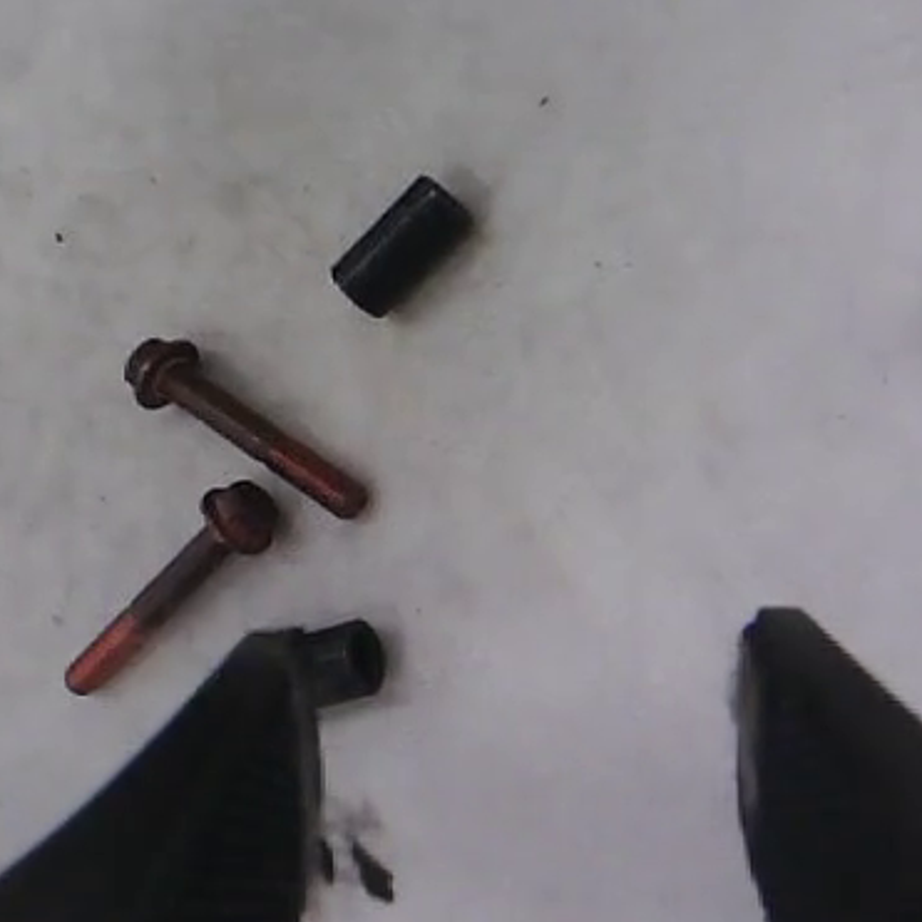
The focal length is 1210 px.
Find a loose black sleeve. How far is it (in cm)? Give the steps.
Position in the image: (398, 244)
Endpoints: (351, 301), (454, 197)
Apparent size = sqrt((454 - 351)^2 + (301 - 197)^2) = 146 px
Actual size: about 3.5 cm
Depth = focal length * actual size / apparent size = 1210 * 3.5 / 146 = 29.0 cm
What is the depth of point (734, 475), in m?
0.26
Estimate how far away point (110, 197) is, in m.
0.34
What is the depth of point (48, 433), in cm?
33.8
